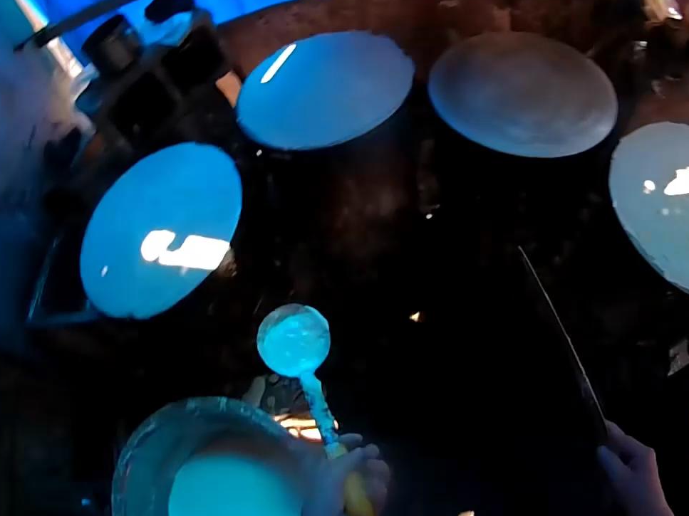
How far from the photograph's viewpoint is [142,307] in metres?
0.70

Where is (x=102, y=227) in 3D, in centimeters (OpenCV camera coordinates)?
(-49.1, -6.2, 78.7)

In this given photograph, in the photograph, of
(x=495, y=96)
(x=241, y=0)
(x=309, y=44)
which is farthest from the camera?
(x=241, y=0)

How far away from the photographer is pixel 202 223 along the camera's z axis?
0.74 meters

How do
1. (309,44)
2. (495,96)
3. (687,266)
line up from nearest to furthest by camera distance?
(687,266), (495,96), (309,44)

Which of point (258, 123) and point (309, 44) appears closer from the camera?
point (258, 123)

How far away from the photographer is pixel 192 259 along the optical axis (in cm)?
70.7

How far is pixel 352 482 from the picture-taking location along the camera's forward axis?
1.277ft

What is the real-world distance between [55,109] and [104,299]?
0.89 m

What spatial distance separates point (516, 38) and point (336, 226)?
603 mm

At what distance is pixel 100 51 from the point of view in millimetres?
849

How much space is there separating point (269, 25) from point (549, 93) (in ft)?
2.63

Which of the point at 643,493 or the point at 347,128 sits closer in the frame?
the point at 643,493

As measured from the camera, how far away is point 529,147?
676mm

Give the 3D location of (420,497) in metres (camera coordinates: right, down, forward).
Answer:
(0.223, 0.747, 1.201)

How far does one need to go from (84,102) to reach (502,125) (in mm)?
958

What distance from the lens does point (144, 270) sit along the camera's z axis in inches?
28.13

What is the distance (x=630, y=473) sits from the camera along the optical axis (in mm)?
369

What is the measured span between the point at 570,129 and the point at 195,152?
70.8cm

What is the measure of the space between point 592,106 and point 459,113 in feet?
0.87

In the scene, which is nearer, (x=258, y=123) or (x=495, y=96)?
(x=495, y=96)

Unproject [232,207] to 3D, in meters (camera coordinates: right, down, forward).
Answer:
(-0.196, -0.087, 0.746)

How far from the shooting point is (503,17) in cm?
98.7
